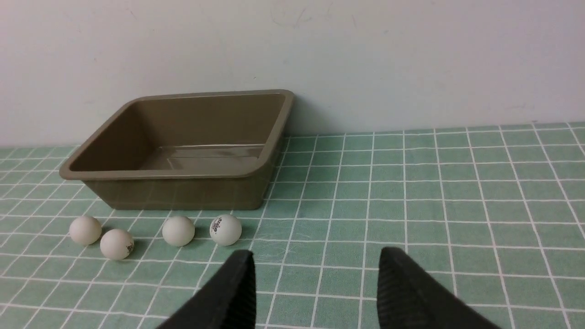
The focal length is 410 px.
I'd like to know the width of the ball located at (226, 225). A rough figure will do. -> About 4 cm.
How far is the ball located at (226, 225) from where the picture was taken? A rough figure will do. -> About 52 cm.
How far is the olive-brown plastic box located at (181, 152) from me, looking through this camera? A rough figure will do. -> About 75 cm.
